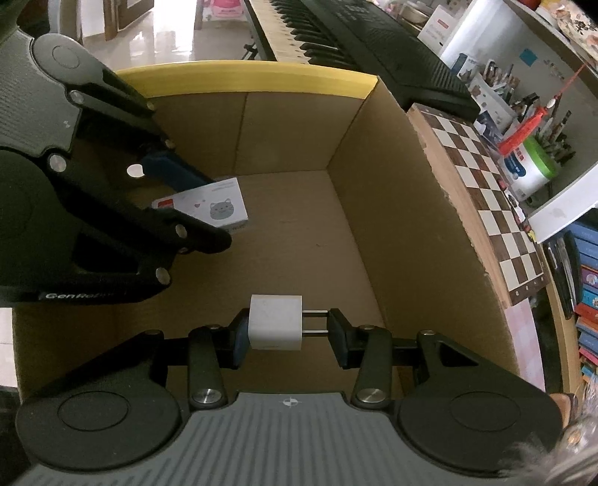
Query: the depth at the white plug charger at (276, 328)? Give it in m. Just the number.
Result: 0.130
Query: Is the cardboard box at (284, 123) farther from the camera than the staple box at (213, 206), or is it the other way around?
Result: cardboard box
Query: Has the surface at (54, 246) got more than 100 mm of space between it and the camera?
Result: No
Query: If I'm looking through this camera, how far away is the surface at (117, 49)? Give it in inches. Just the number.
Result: 56.5
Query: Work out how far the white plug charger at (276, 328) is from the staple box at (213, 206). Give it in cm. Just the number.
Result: 7.5
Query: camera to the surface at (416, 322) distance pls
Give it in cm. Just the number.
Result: 17.5
